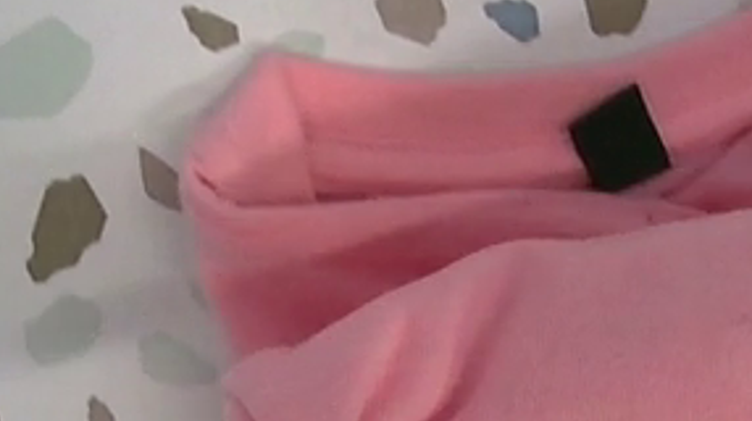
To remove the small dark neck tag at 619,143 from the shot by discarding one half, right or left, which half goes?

right

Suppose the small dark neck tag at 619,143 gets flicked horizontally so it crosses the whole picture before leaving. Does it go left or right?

left

